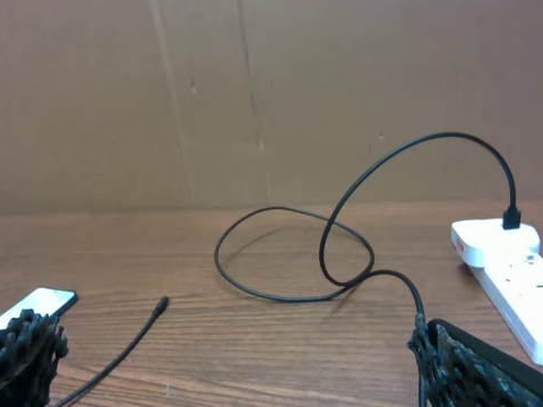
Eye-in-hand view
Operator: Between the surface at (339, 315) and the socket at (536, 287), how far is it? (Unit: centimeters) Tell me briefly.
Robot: Around 18.0 centimetres.
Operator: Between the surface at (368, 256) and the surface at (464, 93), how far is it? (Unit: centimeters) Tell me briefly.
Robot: Around 27.3 centimetres.
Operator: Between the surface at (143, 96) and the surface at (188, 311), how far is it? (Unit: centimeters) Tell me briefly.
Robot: Around 40.1 centimetres.
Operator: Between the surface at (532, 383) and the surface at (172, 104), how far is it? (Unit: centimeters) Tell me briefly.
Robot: Around 63.1 centimetres.
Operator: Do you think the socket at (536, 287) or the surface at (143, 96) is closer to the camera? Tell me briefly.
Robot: That would be the socket at (536, 287).
